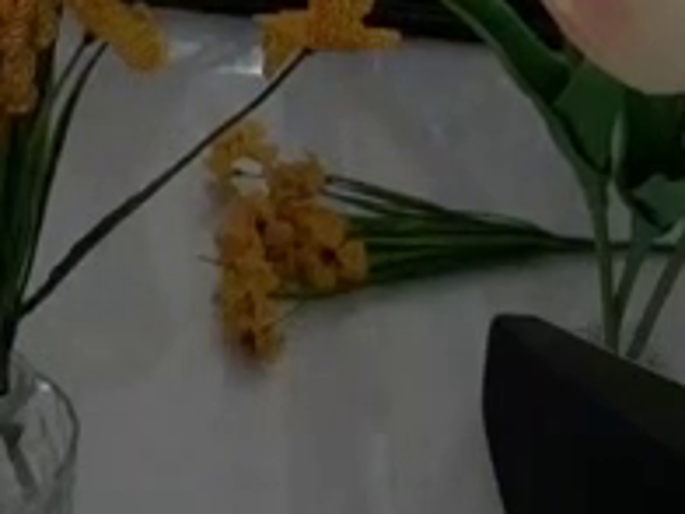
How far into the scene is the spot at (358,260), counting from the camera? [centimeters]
58.2 cm
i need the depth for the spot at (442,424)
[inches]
21.1 in
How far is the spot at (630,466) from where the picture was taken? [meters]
0.086 m
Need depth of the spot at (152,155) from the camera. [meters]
0.640 m
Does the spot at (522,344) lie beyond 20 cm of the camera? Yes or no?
no
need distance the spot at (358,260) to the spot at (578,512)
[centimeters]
48.8 cm
